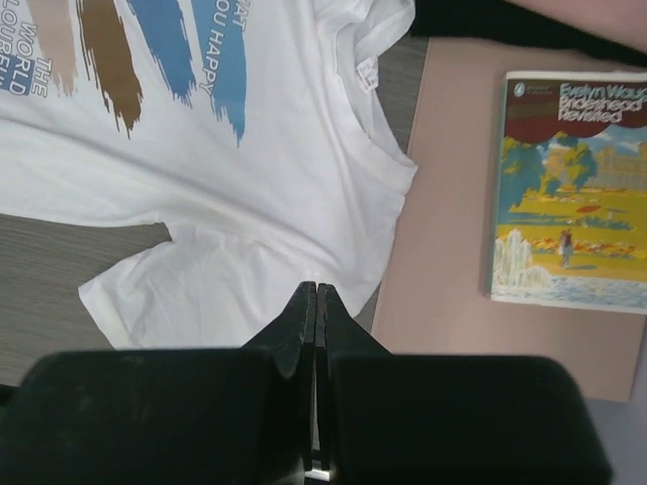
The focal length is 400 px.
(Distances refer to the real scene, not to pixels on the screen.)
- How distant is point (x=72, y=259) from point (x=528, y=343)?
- 0.418 m.
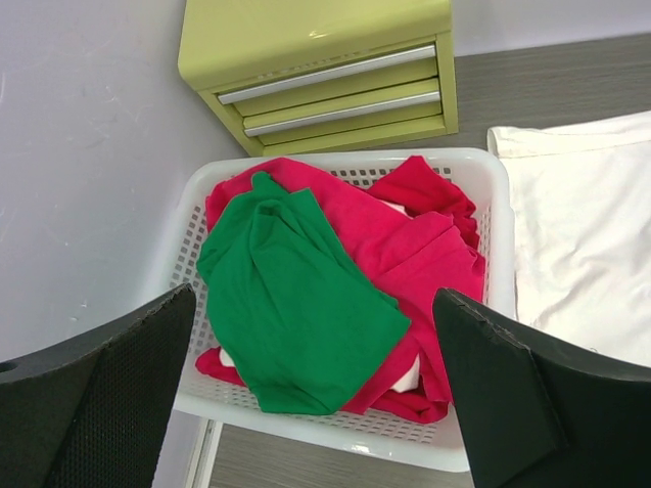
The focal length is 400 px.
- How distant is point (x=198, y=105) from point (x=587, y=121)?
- 0.456 m.
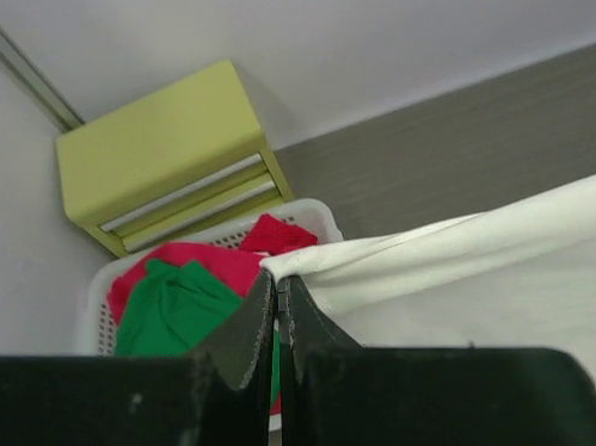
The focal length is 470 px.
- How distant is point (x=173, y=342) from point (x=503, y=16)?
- 0.657 m.
